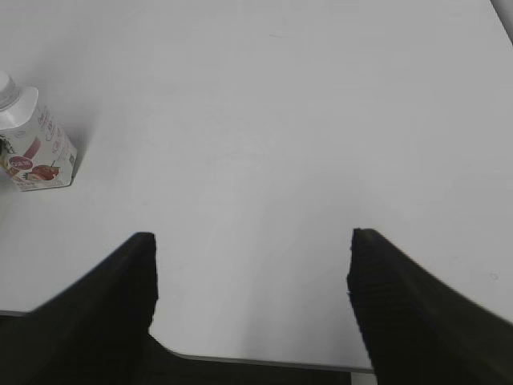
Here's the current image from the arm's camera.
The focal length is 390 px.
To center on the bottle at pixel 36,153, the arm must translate left.
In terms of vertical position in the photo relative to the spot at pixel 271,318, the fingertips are further up.
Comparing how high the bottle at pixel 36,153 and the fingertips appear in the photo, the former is higher.
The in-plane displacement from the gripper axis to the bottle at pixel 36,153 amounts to 8.1 inches to the left and 2.5 inches down.
